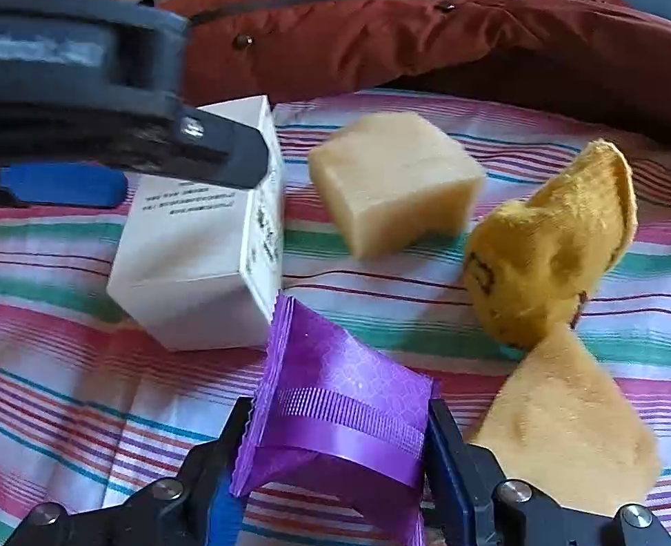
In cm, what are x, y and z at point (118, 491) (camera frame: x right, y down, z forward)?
(-8.7, 8.6, 13.7)

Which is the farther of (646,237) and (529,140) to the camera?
(529,140)

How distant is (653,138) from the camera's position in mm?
206

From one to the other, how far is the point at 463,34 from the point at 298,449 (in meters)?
0.223

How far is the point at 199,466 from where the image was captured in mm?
87

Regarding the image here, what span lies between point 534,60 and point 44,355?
1.031 feet

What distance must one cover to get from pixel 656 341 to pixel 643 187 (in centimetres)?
9.5

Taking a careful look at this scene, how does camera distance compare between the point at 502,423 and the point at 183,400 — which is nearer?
the point at 502,423

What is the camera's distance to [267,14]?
21.3 cm

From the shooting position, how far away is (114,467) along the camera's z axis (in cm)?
14.3

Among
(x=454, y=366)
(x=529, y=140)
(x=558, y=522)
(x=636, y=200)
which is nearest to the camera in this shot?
(x=558, y=522)

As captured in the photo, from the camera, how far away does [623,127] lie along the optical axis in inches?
8.34

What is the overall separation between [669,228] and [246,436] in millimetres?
215

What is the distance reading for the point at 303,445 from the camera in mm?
89

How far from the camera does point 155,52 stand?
0.200ft

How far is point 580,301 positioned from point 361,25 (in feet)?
0.617

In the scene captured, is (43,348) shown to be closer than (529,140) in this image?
Yes

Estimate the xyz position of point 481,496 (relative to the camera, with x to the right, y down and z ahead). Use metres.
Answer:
(0.030, 0.045, 0.074)

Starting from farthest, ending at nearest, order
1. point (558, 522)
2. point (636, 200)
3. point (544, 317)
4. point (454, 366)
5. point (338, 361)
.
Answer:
point (636, 200) → point (454, 366) → point (544, 317) → point (338, 361) → point (558, 522)

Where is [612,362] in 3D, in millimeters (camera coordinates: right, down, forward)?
(109, 34, 139)

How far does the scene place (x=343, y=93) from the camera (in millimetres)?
245

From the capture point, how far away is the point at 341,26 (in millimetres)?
215

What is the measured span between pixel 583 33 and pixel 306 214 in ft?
0.590
